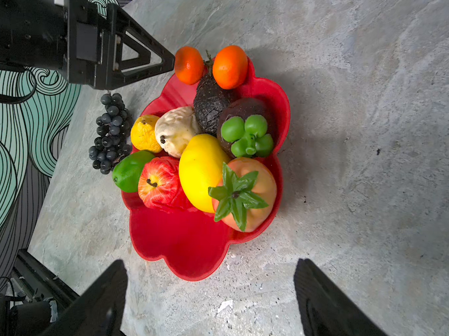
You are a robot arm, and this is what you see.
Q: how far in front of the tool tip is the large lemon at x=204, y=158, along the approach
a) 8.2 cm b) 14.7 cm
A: b) 14.7 cm
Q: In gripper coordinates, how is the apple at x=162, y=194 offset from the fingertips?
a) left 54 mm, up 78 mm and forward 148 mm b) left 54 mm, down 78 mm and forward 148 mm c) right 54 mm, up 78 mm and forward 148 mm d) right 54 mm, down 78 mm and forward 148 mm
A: b) left 54 mm, down 78 mm and forward 148 mm
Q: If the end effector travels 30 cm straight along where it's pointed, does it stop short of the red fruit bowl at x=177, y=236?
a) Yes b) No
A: b) No
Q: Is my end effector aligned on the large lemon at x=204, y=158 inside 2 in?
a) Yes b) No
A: a) Yes
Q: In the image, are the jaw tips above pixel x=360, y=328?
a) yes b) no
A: a) yes
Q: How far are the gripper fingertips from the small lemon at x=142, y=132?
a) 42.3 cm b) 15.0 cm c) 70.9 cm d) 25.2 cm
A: d) 25.2 cm
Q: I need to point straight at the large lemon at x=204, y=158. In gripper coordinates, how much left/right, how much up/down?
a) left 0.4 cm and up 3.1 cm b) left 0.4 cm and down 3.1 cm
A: b) left 0.4 cm and down 3.1 cm
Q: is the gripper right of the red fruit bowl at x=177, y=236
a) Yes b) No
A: a) Yes
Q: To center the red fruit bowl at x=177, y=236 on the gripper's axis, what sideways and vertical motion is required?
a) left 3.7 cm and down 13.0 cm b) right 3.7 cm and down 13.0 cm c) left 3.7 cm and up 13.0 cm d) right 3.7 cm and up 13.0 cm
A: a) left 3.7 cm and down 13.0 cm
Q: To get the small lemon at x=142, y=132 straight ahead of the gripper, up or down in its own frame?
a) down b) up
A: a) down
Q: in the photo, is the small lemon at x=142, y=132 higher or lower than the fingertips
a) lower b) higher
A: b) higher
